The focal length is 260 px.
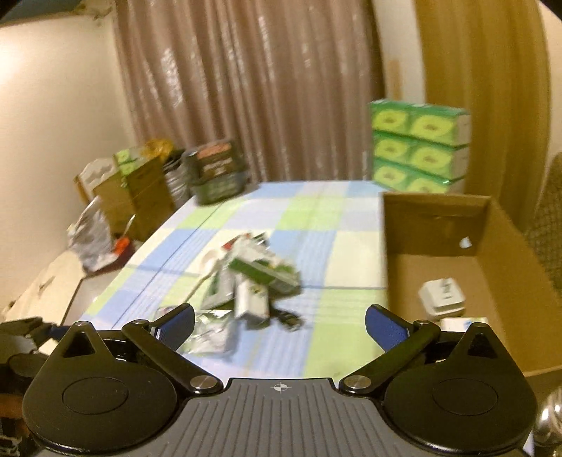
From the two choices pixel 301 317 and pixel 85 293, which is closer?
pixel 301 317

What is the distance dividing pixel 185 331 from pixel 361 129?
61.08 inches

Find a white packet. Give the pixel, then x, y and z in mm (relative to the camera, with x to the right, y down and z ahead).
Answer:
(463, 322), at (249, 106, 280)

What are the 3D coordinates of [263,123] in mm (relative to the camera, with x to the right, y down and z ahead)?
(-92, -741, 1511)

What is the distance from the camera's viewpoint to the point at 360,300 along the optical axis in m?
0.397

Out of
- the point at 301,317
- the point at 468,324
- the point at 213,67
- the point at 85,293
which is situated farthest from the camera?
the point at 213,67

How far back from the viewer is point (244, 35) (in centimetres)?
119.9

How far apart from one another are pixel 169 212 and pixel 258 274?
1317 millimetres

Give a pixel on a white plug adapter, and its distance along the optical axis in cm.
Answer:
[442, 294], 32.6 cm

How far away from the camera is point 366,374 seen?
60mm

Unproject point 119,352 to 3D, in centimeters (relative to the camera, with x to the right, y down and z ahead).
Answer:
(-5.5, 3.8, 7.4)

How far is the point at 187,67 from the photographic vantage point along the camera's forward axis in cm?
137.0

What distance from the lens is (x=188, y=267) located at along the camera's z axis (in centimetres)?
54.3

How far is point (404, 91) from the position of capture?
31.27 inches

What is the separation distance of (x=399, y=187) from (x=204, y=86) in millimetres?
1374

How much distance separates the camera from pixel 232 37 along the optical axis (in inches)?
46.69

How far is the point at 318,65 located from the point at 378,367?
159.8 cm

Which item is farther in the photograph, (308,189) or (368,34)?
(368,34)

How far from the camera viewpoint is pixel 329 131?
146.4 cm
